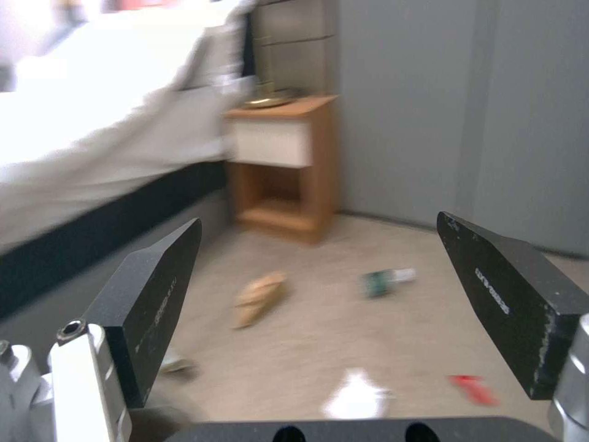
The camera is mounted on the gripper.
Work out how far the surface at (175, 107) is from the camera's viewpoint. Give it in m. around 1.007 meters
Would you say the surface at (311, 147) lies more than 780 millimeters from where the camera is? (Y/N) Y
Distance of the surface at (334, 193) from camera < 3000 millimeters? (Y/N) Y
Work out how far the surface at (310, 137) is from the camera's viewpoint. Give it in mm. around 1014 millimeters
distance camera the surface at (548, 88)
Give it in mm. around 865 millimeters
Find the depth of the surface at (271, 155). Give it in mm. around 1094 millimeters
